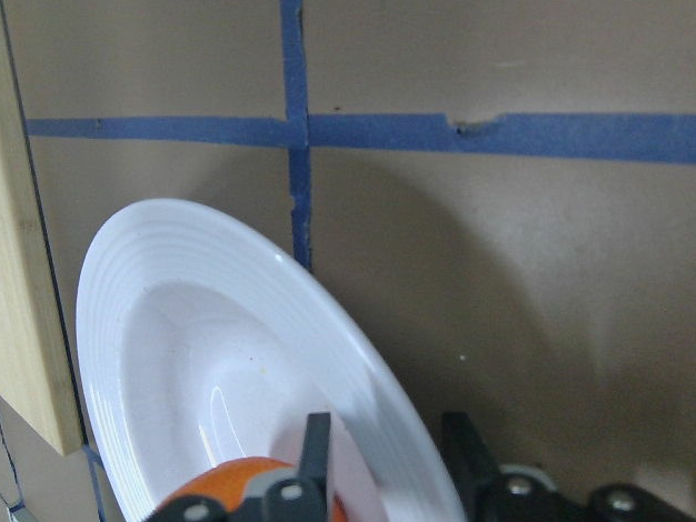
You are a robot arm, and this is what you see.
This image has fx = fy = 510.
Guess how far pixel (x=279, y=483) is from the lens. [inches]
4.5 in

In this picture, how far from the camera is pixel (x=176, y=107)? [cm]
20.3 cm

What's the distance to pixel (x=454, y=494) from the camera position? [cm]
11.7 cm

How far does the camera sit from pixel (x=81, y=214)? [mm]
285 mm

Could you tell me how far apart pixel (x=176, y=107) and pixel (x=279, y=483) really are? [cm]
15.1 cm

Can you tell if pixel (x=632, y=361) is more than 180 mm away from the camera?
nope

